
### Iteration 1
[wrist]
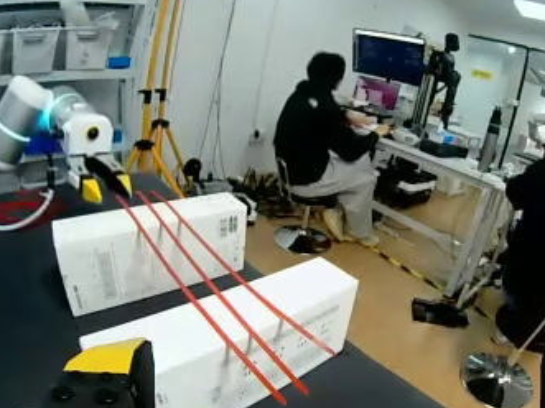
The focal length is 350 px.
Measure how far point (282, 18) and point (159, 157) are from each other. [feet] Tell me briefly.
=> Approximately 5.5 ft.

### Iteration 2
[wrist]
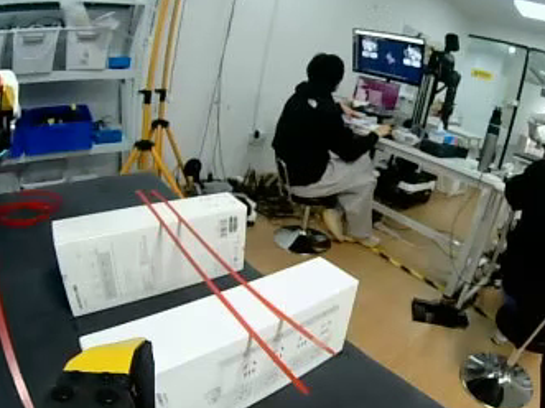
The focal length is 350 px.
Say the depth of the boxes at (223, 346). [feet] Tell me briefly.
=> About 0.9 ft.
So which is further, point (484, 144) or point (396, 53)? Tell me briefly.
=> Point (396, 53).
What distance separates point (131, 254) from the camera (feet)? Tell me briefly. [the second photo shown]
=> Around 1.4 ft.
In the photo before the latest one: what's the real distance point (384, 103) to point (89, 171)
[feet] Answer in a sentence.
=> I get 7.6 ft.
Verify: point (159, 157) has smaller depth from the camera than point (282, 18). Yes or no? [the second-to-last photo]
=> yes
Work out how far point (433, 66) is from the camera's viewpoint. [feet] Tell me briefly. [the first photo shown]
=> Estimated at 8.9 ft.
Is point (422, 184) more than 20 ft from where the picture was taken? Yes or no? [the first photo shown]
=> no
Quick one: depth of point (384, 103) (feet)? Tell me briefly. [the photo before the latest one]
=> Roughly 7.9 ft from the viewpoint.
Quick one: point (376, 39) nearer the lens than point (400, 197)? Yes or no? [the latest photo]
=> yes
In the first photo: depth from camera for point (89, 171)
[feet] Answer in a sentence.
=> The camera is 1.7 ft from point (89, 171).
